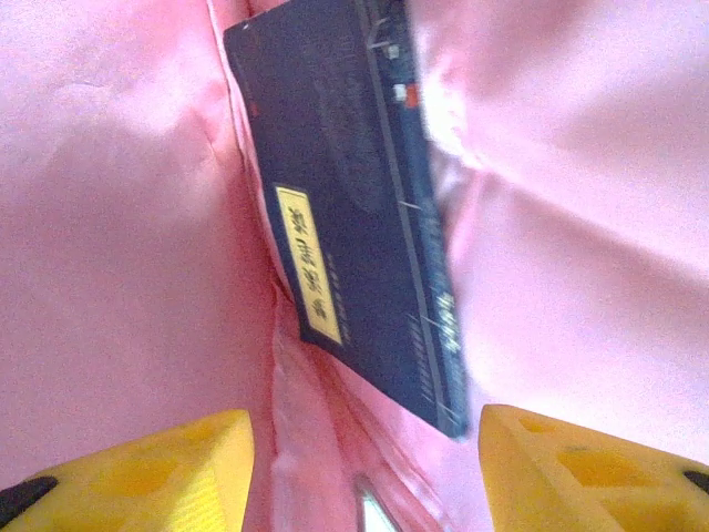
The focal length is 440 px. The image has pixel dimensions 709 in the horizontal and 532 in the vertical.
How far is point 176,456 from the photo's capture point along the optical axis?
0.071 meters

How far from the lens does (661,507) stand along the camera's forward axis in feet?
0.188

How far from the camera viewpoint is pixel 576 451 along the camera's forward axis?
0.230ft

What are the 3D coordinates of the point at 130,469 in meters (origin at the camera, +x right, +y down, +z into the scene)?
(-0.037, 0.033, 0.071)

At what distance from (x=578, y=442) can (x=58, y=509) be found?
3.09 inches

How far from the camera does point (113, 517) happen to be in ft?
0.191

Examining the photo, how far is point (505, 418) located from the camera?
0.082 m

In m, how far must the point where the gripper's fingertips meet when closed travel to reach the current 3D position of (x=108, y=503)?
0.049

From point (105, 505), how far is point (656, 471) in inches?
3.07

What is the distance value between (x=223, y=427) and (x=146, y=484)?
0.015m

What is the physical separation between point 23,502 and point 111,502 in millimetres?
12

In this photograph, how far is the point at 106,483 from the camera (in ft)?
0.219

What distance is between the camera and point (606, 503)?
2.24 inches

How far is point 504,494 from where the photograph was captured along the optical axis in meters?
0.079

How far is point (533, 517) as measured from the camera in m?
0.067

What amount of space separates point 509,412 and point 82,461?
0.075 meters

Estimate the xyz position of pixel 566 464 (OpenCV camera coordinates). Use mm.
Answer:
(34, 31, 69)

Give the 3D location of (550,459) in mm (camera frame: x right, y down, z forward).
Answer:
(30, 29, 67)
